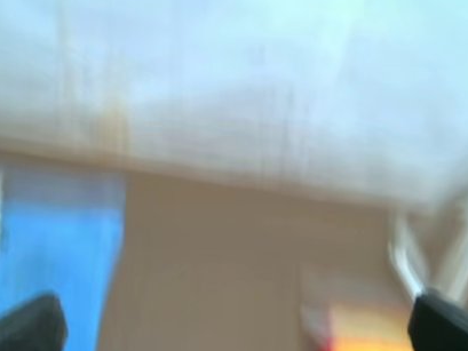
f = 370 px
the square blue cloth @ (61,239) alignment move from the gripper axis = 233 millimeters left, then 208 millimeters down
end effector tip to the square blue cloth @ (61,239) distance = 435 millimeters
